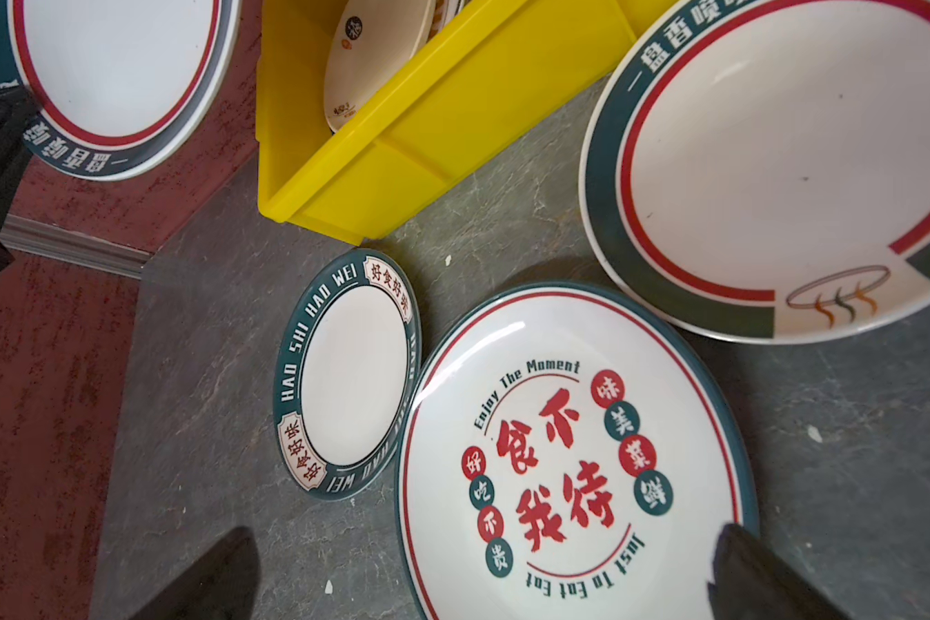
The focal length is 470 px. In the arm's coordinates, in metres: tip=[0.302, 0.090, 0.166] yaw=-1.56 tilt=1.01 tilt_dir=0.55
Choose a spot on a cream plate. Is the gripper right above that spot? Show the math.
Cream plate: pixel (383, 29)
Spot straight below the gripper: (689, 518)
Gap right in the image ≈ -0.177 m
Gap up in the image ≈ 0.334 m
Image right, in the arm's axes = (cos(yaw), sin(yaw)) = (cos(-1.56), sin(-1.56)) = (0.011, -1.000)
Image up, in the arm's axes = (-sin(yaw), cos(yaw)) = (1.000, 0.011)
Move = gap right * image right + gap up * image up = -0.177 * (0.011, -1.000) + 0.334 * (1.000, 0.011) = (0.332, 0.181) m
New position = tip + move = (0.302, 0.090) + (0.332, 0.181) = (0.634, 0.271) m
Length of the move = sqrt(0.332^2 + 0.181^2) = 0.378 m
Lined up (within 0.02 m)? 0.378 >= 0.02, so no
